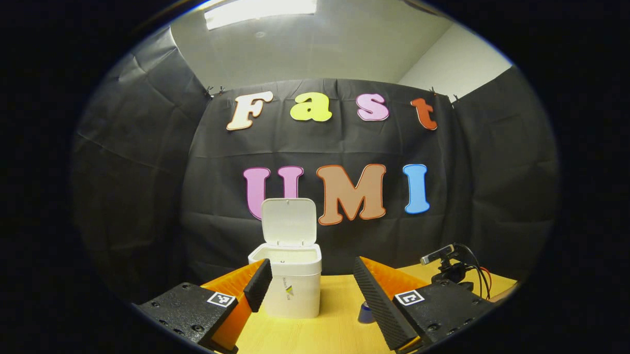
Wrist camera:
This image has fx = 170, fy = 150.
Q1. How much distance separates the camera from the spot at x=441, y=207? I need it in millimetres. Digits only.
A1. 677

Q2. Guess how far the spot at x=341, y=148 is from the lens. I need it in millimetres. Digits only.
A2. 770

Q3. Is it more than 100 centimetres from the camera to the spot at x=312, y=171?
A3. No

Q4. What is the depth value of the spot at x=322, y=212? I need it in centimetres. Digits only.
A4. 72.9

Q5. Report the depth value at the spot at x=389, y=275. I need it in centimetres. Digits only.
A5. 9.3

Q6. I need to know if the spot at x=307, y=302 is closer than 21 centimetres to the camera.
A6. No

